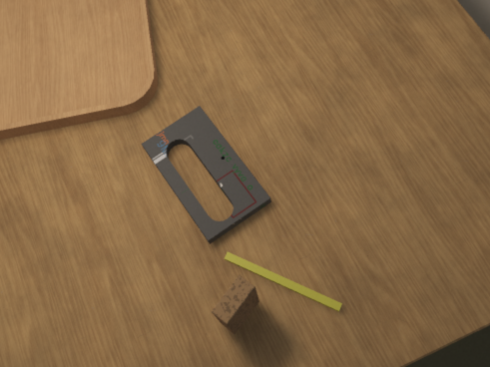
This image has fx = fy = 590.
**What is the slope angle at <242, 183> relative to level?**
0°

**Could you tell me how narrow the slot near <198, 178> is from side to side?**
0.031 m

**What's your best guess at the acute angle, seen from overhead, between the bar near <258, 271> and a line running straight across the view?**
25°

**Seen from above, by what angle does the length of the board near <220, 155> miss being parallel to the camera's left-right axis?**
55°

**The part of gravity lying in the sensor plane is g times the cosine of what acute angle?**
70°

